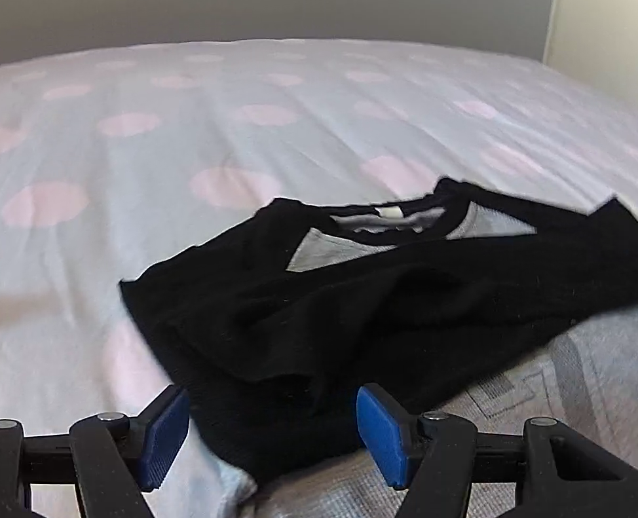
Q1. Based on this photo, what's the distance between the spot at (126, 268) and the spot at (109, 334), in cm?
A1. 5.7 cm.

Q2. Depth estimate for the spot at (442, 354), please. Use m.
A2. 0.242 m.

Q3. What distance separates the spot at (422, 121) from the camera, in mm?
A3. 573 mm.

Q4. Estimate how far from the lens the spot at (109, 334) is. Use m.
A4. 0.236 m.

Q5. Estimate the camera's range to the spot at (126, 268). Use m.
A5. 0.280 m.

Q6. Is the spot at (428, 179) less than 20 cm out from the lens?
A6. No.

